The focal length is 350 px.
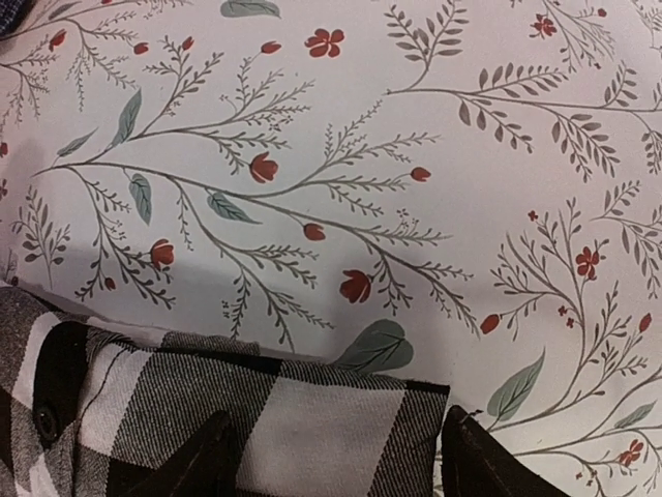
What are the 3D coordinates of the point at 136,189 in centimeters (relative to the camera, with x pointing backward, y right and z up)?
(-13.2, -8.3, 2.4)

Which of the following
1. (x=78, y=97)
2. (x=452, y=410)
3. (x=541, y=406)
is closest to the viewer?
(x=452, y=410)

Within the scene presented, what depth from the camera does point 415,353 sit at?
4.78 inches

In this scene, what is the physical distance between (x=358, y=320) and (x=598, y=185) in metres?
0.12

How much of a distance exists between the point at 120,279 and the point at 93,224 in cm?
3.0

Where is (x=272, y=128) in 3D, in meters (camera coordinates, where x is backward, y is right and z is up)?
(-0.130, -0.023, 0.045)

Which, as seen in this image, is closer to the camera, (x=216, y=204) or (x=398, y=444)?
(x=398, y=444)

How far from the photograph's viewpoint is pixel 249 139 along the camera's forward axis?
0.13 metres

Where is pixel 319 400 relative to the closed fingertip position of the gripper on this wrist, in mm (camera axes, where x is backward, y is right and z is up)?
(-2, -5, 8)

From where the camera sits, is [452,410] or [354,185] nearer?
[452,410]

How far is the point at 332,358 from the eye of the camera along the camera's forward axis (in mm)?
123

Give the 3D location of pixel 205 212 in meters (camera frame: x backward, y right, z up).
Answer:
(-0.129, -0.049, 0.013)

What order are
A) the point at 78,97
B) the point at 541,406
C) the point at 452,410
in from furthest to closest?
the point at 78,97 → the point at 541,406 → the point at 452,410

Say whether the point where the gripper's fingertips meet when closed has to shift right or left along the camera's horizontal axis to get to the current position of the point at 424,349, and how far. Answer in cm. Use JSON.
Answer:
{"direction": "right", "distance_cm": 3.2}

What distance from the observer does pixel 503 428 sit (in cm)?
11.7

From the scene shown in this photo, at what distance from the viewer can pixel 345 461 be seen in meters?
0.09

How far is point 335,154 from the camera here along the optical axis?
12.8 centimetres

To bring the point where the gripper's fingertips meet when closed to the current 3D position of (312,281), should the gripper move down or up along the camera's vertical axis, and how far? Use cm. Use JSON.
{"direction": "up", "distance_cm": 4.0}

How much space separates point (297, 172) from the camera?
0.420ft

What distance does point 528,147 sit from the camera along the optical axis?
0.12m

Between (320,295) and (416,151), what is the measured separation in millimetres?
64

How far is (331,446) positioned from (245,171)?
100 mm

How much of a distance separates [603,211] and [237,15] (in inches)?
7.28

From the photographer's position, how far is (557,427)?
115 mm

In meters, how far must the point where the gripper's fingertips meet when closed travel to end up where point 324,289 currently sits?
0.05

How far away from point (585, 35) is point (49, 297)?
0.977ft
